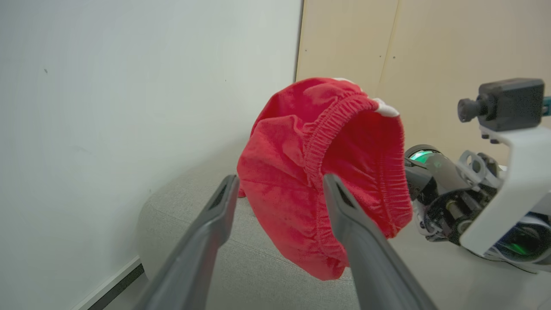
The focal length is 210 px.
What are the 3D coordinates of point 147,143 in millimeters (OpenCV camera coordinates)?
(-365, -60, 592)

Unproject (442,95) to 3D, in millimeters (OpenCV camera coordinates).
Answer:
(823, -341, 1005)

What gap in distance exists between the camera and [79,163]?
442 millimetres

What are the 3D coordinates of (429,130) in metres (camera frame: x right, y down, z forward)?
(0.842, -0.186, 1.122)

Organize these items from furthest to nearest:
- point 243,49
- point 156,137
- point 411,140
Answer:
point 411,140 > point 243,49 > point 156,137

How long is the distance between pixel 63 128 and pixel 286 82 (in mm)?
1237

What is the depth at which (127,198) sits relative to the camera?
567mm

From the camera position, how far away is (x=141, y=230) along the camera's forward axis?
483 mm

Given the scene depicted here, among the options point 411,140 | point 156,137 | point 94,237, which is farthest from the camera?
point 411,140

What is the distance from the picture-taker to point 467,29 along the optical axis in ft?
3.194

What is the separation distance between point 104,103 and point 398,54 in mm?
1347

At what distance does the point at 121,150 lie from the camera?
523mm

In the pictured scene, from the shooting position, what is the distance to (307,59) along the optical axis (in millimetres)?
1315

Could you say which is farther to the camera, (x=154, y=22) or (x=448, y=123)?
(x=448, y=123)

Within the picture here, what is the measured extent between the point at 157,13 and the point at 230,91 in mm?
384

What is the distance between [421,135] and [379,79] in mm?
402

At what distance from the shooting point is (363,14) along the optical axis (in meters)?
1.117

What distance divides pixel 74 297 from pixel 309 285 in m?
0.573

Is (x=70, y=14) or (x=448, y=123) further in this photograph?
(x=448, y=123)

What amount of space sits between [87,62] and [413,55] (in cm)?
137.1

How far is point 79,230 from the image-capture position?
46.5 cm

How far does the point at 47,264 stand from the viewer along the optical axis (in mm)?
412

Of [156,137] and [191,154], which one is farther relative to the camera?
[191,154]
